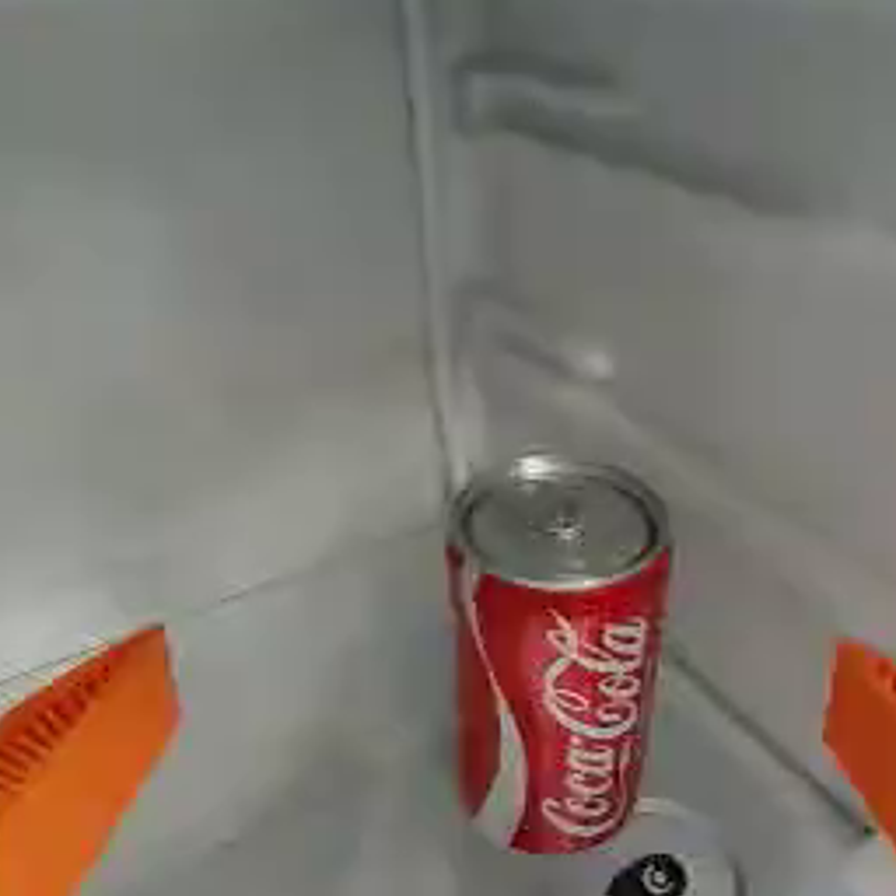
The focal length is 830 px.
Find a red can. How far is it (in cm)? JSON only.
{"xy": [561, 554], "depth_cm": 19.6}
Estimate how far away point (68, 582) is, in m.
0.306
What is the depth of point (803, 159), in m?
0.197
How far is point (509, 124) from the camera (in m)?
0.288
